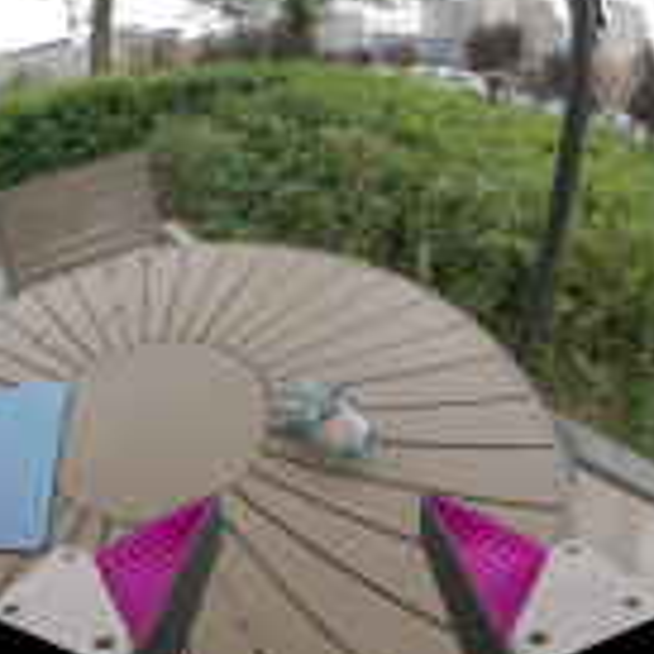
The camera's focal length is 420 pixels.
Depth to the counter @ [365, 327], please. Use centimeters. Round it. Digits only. 51
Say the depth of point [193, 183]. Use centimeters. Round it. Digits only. 247
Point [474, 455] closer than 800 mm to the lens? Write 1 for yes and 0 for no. 1
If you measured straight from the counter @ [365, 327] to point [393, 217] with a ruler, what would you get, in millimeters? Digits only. 1498
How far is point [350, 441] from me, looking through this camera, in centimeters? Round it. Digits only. 33
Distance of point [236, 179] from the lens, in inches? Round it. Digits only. 93
